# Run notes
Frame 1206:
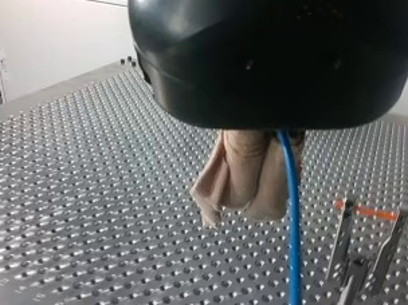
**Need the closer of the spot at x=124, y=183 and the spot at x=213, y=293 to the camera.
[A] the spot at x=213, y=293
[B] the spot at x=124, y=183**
A

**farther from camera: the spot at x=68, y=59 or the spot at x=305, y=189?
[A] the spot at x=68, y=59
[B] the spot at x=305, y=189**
A

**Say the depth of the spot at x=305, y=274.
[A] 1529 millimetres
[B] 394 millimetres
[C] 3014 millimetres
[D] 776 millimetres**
B

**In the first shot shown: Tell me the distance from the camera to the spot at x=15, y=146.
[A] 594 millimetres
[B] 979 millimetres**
A

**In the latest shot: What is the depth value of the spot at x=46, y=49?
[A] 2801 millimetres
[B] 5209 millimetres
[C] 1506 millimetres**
C

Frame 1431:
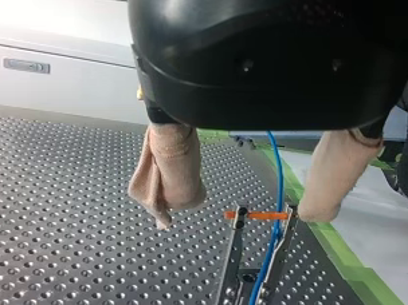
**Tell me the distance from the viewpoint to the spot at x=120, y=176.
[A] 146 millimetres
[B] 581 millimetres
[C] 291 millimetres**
B

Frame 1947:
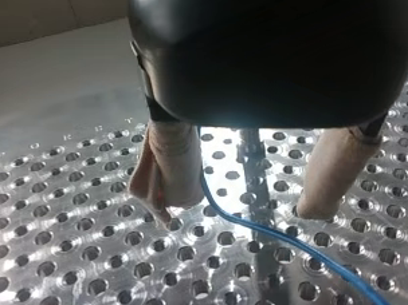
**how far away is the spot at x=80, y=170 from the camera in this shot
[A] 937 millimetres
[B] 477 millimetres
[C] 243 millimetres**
C

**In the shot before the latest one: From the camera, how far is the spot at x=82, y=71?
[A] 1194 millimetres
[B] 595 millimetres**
A

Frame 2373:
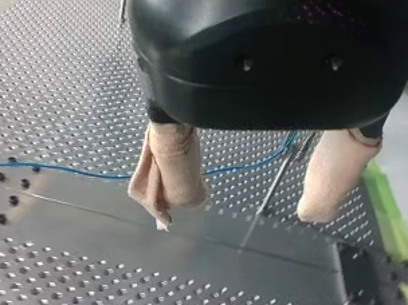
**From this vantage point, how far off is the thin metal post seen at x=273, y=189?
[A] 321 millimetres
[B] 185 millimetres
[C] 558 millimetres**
C

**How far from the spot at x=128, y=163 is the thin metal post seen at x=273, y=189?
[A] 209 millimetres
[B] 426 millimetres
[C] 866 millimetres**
A

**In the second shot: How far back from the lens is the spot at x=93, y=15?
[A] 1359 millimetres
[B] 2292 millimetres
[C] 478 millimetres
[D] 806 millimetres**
A

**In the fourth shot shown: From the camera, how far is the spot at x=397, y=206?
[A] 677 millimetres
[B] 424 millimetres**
A

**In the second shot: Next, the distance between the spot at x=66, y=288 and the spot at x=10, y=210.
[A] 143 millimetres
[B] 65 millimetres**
A

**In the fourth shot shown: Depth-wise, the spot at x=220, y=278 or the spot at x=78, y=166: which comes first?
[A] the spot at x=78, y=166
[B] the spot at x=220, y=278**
B

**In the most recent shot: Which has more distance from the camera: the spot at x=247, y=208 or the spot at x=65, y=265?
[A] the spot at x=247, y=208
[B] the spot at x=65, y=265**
A

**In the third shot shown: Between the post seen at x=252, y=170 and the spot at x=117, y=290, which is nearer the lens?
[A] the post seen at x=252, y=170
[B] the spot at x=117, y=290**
B

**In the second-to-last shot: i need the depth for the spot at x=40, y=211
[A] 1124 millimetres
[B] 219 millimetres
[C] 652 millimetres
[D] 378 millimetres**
B

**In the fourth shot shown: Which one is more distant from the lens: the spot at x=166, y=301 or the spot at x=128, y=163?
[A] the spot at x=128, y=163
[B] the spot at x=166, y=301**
A

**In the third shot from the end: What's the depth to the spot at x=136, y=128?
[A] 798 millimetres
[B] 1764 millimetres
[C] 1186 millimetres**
A

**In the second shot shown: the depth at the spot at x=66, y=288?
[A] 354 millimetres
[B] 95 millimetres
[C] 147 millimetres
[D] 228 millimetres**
A

